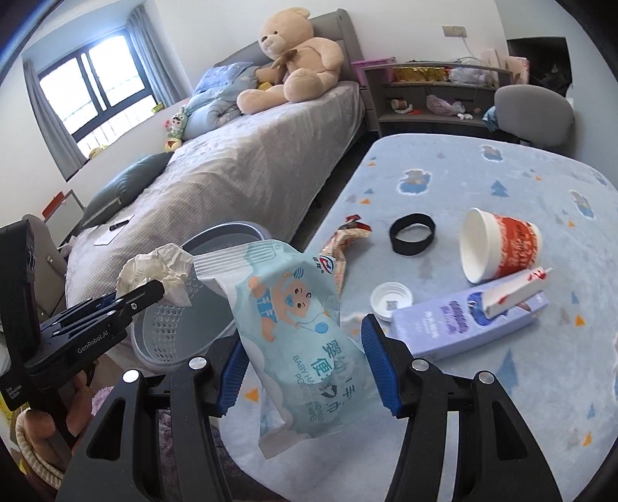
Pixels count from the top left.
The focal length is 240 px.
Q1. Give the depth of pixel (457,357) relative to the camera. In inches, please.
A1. I'd say 6.4 in.

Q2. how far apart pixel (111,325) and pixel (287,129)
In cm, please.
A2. Estimated: 89.5 cm.

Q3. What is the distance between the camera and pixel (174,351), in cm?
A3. 33.0 cm or so.

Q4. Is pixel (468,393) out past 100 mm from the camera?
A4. nope

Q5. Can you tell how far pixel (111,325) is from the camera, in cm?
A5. Somewhere near 10.3 cm.

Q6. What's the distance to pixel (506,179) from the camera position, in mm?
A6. Estimated at 288 mm.

